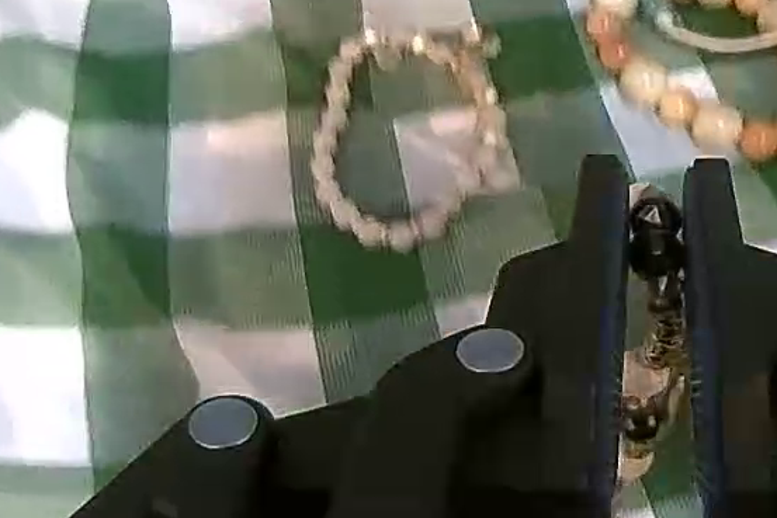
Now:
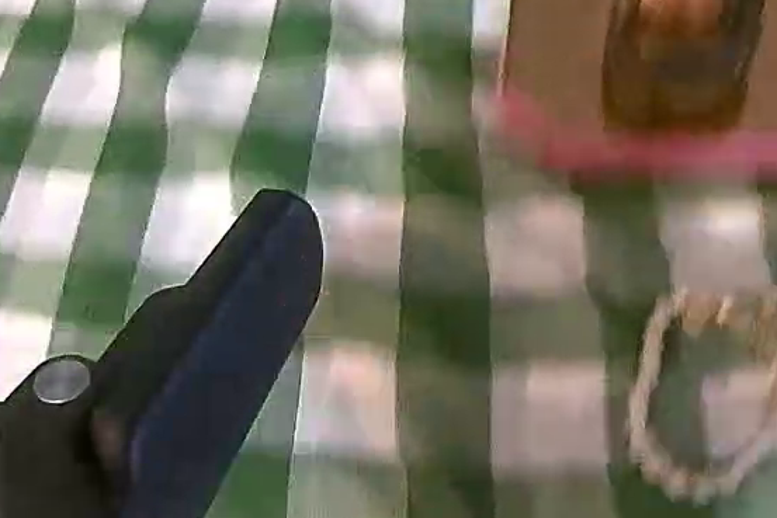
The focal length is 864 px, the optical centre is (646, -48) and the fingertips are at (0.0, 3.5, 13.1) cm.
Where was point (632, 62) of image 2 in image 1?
out of view
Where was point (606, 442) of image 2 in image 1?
[290, 194]
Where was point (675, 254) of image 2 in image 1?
[370, 0]
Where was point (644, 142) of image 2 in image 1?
out of view
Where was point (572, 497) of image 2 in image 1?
[252, 255]
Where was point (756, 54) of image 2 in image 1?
out of view
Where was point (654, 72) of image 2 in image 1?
out of view
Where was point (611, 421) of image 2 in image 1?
[295, 170]
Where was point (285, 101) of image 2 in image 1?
out of view
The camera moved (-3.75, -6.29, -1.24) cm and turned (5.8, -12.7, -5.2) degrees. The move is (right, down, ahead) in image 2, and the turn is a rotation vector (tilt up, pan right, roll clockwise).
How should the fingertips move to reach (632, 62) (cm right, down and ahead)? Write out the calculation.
Match in image 1: out of view, so can't triangulate
Depth by eye ≈ 30.3 cm
Right of the camera = (x - centre x) * depth / focal length = (632 - 646) * 30.3 / 864 = -0.5 cm
Down from the camera = (y - centre y) * depth / focal length = (62 - (-48)) * 30.3 / 864 = 3.9 cm
Offset = (right, down, depth) - fingertips = (-0.5, 3.9, 30.3) - (0.0, 3.5, 13.1) = (-0.5, 0.4, 17.2) cm
Between the fingers? no
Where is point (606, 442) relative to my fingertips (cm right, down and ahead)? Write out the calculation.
Match in image 1: (290, 194)
Lens distortion: too large to triangulate
Depth by eye ≈ 20.8 cm
Right of the camera ≈ -1.1 cm
Down from the camera ≈ 13.4 cm
Offset = (right, down, depth) - fingertips = (-1.1, 13.4, 20.8) - (0.0, 3.5, 13.1) = (-1.1, 9.9, 7.7) cm
Between the fingers? no
